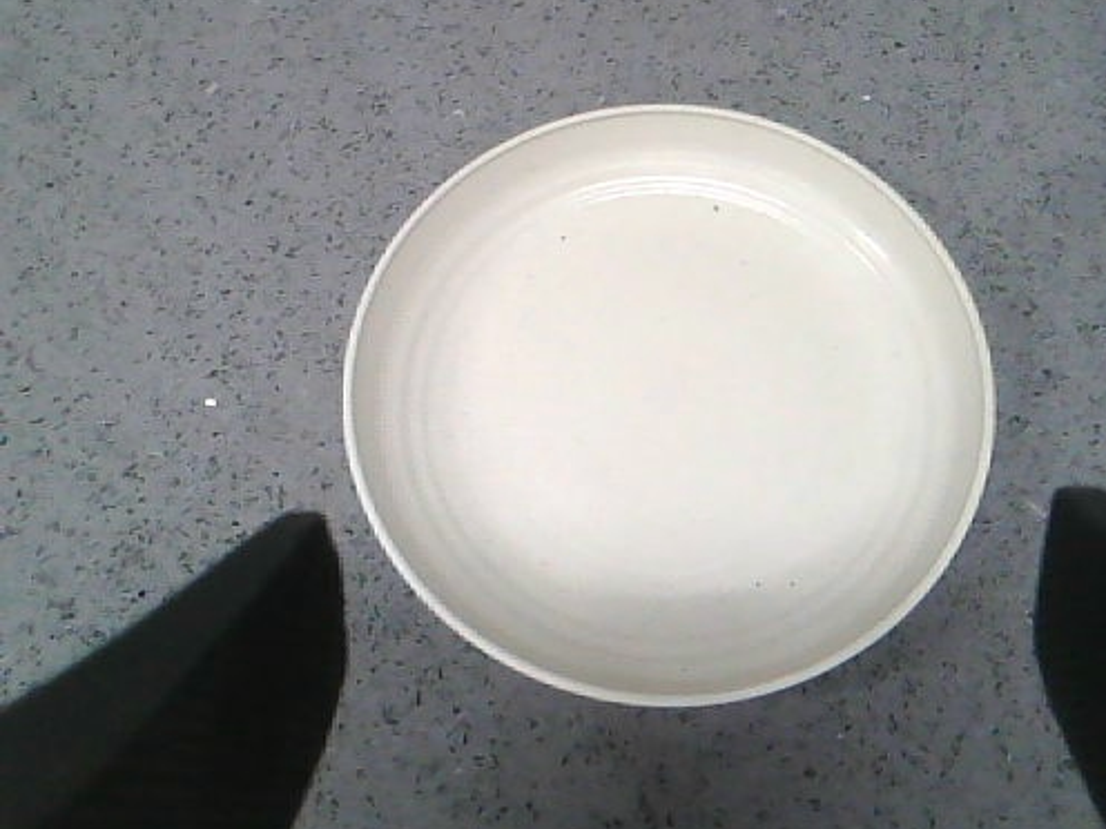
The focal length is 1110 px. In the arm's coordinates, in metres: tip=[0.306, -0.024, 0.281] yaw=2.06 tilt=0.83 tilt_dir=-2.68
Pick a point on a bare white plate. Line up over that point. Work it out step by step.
Bare white plate: pixel (672, 408)
Going straight down, the gripper lands at: (646, 733)
Offset right in the picture ≈ 0.006 m
Offset up in the picture ≈ 0.094 m
Picture right, in the arm's axes = (cos(yaw), sin(yaw)) = (cos(2.06), sin(2.06)) = (-0.470, 0.883)
Picture up, in the arm's axes = (-sin(yaw), cos(yaw)) = (-0.883, -0.470)
Move = offset right × picture right + offset up × picture up = 0.006 × (-0.470, 0.883) + 0.094 × (-0.883, -0.470) = (-0.086, -0.039) m
Target = tip + move = (0.306, -0.024) + (-0.086, -0.039) = (0.220, -0.063) m
Distance to move = √((-0.086)² + (-0.039)²) = 0.094 m
Lined up to begin with (within 0.02 m)? 0.094 ≥ 0.02, so no
